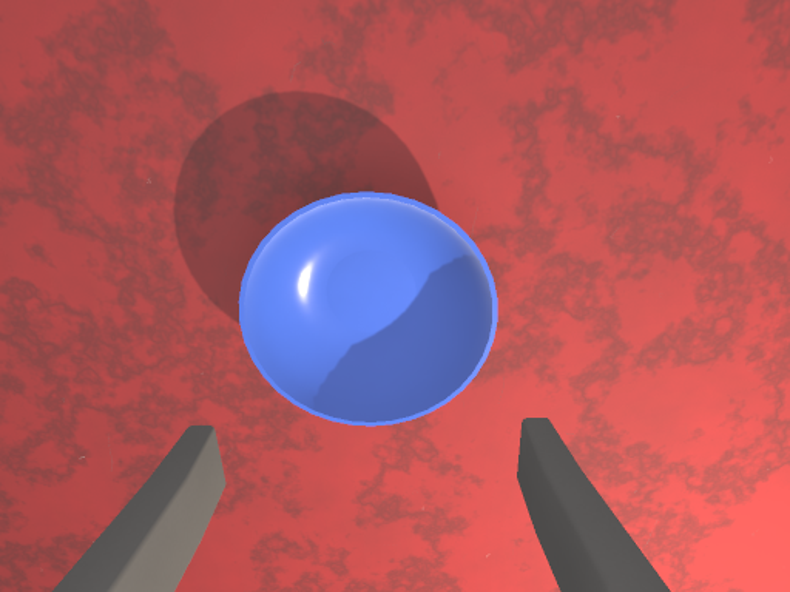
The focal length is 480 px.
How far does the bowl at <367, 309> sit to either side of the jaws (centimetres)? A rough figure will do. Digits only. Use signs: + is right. -1
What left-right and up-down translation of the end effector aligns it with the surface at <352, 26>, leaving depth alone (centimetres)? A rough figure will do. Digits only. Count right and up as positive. -1, +13
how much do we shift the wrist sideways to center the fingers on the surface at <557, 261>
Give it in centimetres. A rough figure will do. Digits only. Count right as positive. +12
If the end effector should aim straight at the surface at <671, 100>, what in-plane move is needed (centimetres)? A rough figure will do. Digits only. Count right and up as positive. +17, +10
